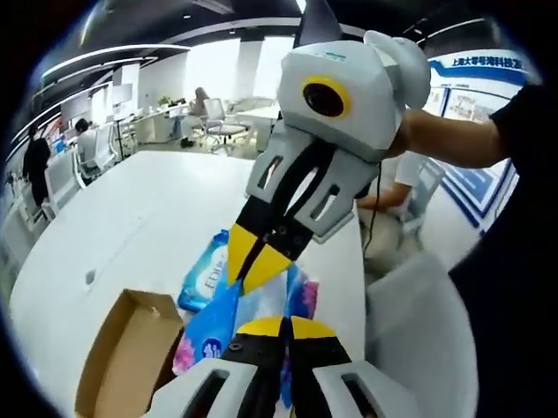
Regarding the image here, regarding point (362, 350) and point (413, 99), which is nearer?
point (413, 99)

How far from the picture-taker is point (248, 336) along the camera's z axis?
74 millimetres

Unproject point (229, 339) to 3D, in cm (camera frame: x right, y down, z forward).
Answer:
(-3.3, 8.3, 9.7)

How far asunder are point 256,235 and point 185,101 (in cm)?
471.4

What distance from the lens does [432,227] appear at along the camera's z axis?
53.39 inches

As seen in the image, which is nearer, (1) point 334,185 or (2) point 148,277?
(1) point 334,185

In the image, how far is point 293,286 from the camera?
0.412 ft

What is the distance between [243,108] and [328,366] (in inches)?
175.36

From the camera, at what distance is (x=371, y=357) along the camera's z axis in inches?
9.09

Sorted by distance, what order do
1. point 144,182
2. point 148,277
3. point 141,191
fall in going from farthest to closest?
1. point 144,182
2. point 141,191
3. point 148,277

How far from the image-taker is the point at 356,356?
0.22 meters

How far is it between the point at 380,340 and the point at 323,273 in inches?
7.21

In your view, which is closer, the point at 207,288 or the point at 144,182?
the point at 207,288

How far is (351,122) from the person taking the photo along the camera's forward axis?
0.278 ft

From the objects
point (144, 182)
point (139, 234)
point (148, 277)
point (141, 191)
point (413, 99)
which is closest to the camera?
point (413, 99)

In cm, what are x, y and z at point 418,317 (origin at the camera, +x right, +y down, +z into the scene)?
(23.0, 17.0, 20.3)

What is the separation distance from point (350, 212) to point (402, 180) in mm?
900

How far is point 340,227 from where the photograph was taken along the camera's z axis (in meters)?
0.12

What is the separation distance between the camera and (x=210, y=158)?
76.8 cm

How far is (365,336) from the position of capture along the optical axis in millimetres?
248

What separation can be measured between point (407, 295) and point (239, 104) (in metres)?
4.46

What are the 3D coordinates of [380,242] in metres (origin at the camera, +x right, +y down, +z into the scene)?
(0.461, 0.141, 0.748)

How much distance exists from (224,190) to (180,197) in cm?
14.1
